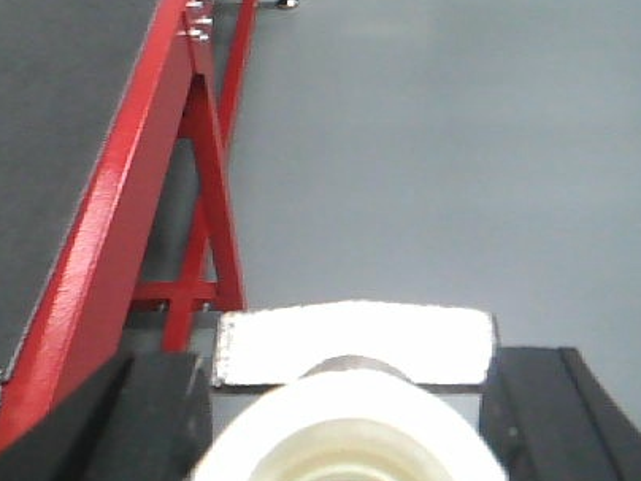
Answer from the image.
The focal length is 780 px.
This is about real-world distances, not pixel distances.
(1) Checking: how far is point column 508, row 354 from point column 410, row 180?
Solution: Best guess: 1.7 m.
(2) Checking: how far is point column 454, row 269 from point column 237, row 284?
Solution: Best guess: 0.5 m.
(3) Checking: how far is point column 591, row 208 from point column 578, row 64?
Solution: Best guess: 0.6 m.
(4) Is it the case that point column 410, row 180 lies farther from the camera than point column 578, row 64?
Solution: No
